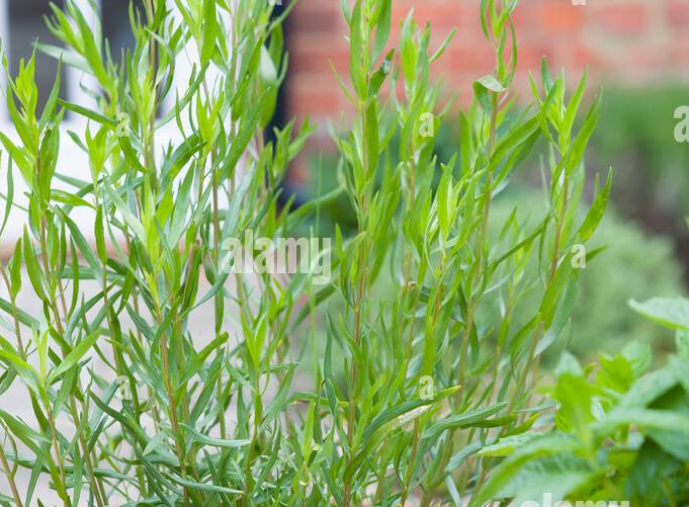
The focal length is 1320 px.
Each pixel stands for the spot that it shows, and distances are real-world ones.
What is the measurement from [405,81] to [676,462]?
13.2 inches

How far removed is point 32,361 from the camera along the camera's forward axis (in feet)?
6.19

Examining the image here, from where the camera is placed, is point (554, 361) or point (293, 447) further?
point (554, 361)

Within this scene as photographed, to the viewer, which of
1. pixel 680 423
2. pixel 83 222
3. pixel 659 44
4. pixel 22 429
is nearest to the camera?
pixel 680 423

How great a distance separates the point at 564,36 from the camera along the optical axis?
16.5 ft

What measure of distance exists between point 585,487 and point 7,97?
0.51 meters

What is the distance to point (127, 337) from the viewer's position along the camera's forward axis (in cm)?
114

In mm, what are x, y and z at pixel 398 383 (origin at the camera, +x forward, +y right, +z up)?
(1006, 41, -98)

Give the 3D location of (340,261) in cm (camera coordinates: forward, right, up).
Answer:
(103, 0, -1)

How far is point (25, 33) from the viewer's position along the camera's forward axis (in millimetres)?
6592

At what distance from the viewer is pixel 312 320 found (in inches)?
43.2

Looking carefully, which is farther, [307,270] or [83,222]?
[83,222]

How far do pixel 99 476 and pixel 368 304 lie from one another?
256mm

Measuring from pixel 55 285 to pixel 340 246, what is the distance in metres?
0.22

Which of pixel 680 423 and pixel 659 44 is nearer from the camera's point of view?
pixel 680 423

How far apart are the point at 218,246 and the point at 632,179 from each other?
134 inches

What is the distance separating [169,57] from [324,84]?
13.1ft

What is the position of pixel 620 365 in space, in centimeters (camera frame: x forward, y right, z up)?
(94, 19, -8)

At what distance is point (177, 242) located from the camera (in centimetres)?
98

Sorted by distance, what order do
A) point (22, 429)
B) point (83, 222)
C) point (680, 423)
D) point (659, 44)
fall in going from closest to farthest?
point (680, 423), point (22, 429), point (83, 222), point (659, 44)

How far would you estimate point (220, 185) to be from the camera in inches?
43.6

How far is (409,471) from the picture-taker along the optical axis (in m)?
1.06

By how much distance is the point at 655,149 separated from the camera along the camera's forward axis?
427 centimetres
